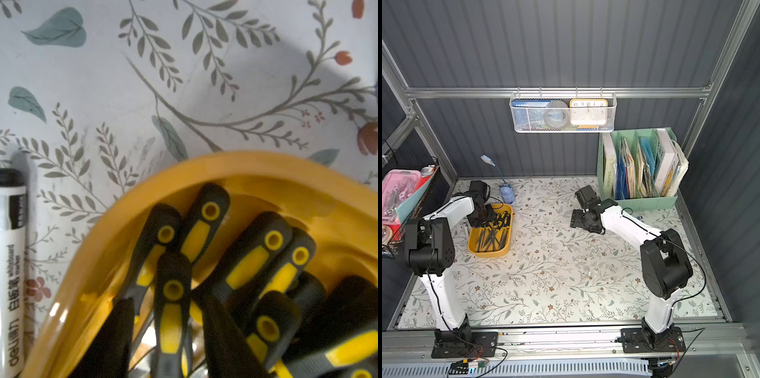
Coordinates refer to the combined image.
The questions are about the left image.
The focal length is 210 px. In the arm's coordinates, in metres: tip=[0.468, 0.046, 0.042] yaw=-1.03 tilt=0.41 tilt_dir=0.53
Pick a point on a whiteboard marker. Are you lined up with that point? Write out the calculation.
Whiteboard marker: at (7, 261)
Where the gripper would land: (165, 308)
Error right in the picture ~ -0.080 m
Error up in the picture ~ 0.015 m
Picture right, in the arm's axes = (cos(yaw), sin(yaw)) = (cos(-1.03), sin(-1.03)) = (0.515, -0.857)
Picture up, in the arm's axes = (-sin(yaw), cos(yaw)) = (0.857, 0.515)
Move = error right * picture right + error up * picture up = -0.080 * (0.515, -0.857) + 0.015 * (0.857, 0.515) = (-0.028, 0.076) m
Goal = tip + move = (0.468, 0.046) + (-0.028, 0.076) = (0.440, 0.122) m
Distance to move = sqrt((-0.028)**2 + 0.076**2) = 0.081 m
Lined up (within 0.02 m)? 0.081 >= 0.02, so no
